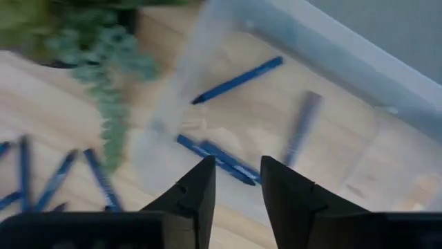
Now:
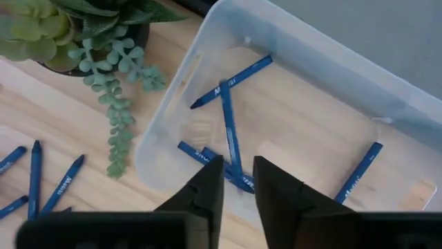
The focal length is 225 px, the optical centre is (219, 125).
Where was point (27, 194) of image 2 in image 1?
[17, 189]
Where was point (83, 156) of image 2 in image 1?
[75, 151]
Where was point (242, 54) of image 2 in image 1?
[244, 41]
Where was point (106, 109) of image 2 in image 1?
[95, 103]
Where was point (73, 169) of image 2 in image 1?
[64, 164]
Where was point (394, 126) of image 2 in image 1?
[398, 116]
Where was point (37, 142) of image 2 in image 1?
[23, 136]
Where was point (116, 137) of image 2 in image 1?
[110, 131]
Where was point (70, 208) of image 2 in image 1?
[65, 204]
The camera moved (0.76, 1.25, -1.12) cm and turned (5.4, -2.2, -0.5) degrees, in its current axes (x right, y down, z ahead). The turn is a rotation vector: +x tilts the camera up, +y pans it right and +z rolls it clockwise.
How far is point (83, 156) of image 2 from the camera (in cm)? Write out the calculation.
Same point in image 1: (75, 151)
Lens distortion: small
With the camera's turn undone = (75, 151) rotated by (-5.4, 2.2, 0.5) degrees = (85, 171)
Parallax in y = 171 - 156 = 15 px
Pixels from centre = 171 - 125 = 46 px
Depth = (focal length × move down - pixels from centre × move ahead) / parallax = (225 × 1.25 - 46 × (-1.12)) / 15 = (281.25 - (-51.52)) / 15 = 332.77 / 15 = 22.2 cm
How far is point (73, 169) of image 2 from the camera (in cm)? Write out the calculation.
Same point in image 1: (64, 164)
Lens distortion: small
With the camera's turn undone = (64, 164) rotated by (-5.4, 2.2, 0.5) degrees = (73, 184)
Parallax in y = 184 - 169 = 15 px
Pixels from centre = 184 - 125 = 59 px
Depth = (focal length × move down - pixels from centre × move ahead) / parallax = (225 × 1.25 - 59 × (-1.12)) / 15 = (281.25 - (-66.08)) / 15 = 347.33 / 15 = 23.2 cm
